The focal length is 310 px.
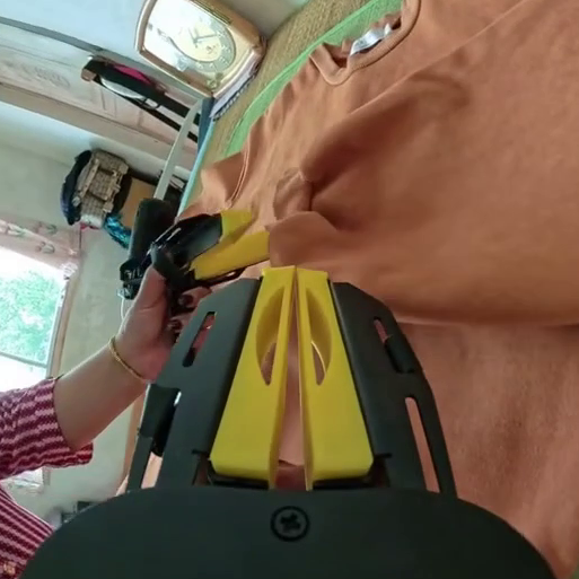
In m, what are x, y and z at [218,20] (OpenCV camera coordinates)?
(-0.181, -0.671, 0.607)

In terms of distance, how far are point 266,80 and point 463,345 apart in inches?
27.14

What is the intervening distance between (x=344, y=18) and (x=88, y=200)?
2.123 meters

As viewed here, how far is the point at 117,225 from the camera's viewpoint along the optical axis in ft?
7.110

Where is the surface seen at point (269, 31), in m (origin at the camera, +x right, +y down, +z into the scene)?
(-0.057, -0.693, 0.677)

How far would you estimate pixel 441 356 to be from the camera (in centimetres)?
15.0

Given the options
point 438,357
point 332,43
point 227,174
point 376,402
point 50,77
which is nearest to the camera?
point 376,402

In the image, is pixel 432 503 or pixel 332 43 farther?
pixel 332 43

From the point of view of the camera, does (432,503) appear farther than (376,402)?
No

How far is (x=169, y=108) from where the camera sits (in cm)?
105.8

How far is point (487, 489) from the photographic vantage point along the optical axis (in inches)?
4.24

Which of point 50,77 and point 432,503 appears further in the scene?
point 50,77

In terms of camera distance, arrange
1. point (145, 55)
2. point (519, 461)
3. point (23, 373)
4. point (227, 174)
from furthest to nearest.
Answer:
point (23, 373)
point (145, 55)
point (227, 174)
point (519, 461)

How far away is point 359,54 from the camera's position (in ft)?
0.973

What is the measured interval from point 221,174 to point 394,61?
38.8 cm

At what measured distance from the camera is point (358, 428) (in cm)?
6.7

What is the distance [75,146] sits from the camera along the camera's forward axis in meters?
1.948

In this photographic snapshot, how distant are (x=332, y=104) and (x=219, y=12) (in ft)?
1.858

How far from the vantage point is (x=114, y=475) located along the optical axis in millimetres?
2738

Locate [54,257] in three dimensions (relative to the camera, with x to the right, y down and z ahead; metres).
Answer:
(-2.146, -0.273, 2.410)

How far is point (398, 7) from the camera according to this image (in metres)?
0.266

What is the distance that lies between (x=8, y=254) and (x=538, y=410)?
3557mm

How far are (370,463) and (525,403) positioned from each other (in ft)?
0.315
